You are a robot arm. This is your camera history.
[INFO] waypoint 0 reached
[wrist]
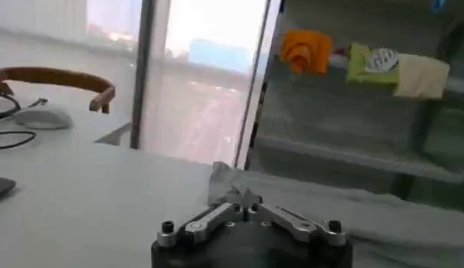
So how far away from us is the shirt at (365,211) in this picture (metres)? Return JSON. {"answer_m": 0.44}
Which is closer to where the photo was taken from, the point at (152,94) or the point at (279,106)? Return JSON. {"answer": "point at (279,106)"}
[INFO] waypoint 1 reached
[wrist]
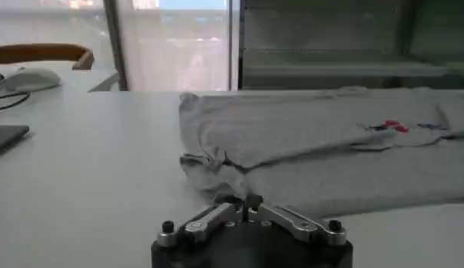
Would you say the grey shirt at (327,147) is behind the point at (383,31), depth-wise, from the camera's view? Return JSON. {"answer": false}
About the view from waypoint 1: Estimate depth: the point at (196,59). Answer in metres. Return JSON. {"answer_m": 1.57}
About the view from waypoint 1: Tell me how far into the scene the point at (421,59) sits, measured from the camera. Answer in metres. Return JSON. {"answer_m": 1.24}
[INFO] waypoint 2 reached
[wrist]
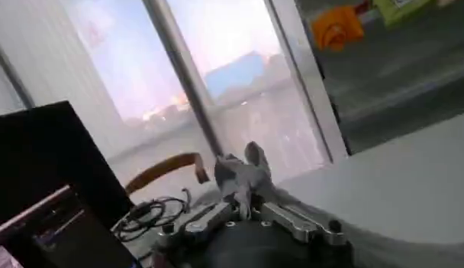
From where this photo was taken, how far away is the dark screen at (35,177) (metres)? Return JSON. {"answer_m": 0.50}
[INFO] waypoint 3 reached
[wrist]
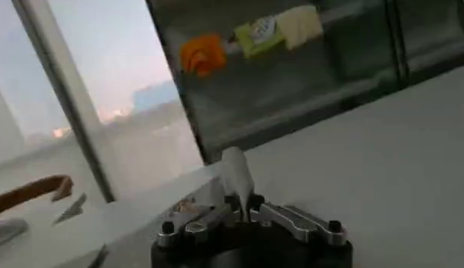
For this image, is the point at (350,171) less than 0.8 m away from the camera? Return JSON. {"answer": true}
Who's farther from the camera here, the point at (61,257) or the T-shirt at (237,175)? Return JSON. {"answer": "point at (61,257)"}
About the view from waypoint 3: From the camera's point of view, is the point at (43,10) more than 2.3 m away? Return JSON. {"answer": false}
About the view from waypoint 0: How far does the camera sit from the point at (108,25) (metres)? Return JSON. {"answer_m": 1.52}
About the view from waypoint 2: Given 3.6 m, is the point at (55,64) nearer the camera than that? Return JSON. {"answer": true}
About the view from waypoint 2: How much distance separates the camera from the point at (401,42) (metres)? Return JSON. {"answer_m": 1.35}
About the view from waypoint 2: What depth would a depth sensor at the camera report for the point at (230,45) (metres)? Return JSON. {"answer_m": 1.65}
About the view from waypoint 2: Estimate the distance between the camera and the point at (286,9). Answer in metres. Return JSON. {"answer_m": 1.04}
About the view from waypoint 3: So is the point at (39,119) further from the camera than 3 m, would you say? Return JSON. {"answer": false}
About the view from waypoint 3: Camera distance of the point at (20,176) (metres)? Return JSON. {"answer_m": 1.55}
